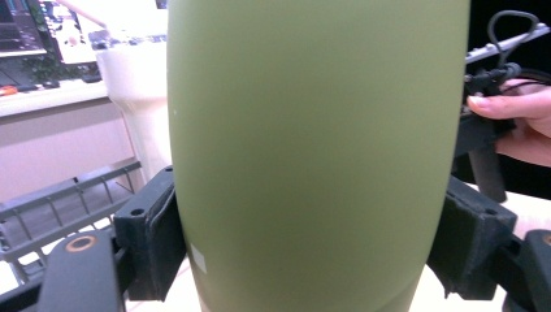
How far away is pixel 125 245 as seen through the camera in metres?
0.067

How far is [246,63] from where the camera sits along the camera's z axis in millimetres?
45

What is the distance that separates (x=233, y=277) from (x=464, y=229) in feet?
0.189

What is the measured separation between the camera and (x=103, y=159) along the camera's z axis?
1.482 meters

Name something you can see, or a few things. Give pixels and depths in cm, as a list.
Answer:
- bottle (319, 156): 4.8 cm

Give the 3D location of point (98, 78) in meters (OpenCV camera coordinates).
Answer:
(-0.956, -0.418, 1.511)

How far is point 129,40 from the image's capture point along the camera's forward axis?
26.1cm

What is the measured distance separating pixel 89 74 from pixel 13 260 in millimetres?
1736

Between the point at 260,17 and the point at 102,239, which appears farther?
the point at 102,239

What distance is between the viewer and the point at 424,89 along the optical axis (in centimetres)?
4.8

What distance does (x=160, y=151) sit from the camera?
0.998 ft

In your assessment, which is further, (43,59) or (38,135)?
(43,59)

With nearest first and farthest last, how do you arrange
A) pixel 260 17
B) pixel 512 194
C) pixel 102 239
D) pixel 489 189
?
pixel 260 17, pixel 102 239, pixel 489 189, pixel 512 194

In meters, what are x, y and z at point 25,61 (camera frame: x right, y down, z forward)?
(-1.297, -0.490, 1.453)

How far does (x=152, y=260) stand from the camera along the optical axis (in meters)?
0.069

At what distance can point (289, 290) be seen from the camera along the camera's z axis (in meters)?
0.060

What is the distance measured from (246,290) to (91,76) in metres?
1.881

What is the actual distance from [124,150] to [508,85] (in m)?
1.670
